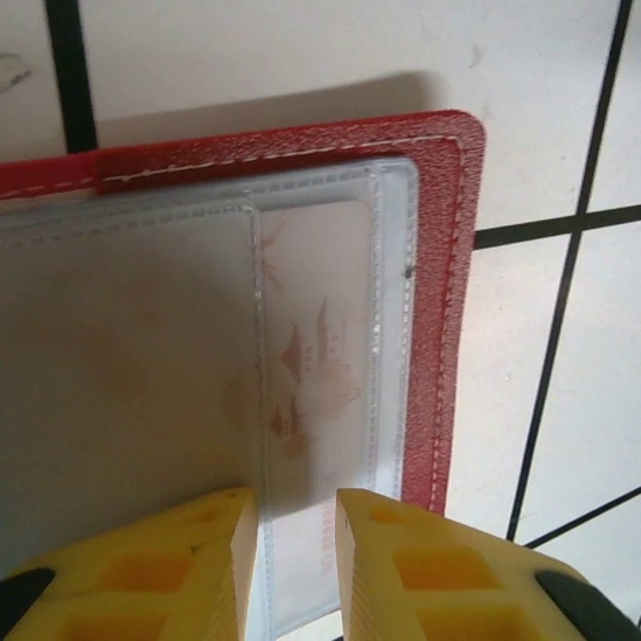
Question: how far the holder at pixel <458, 258> from gripper fingers
(a) 108 millimetres (b) 53 millimetres
Answer: b

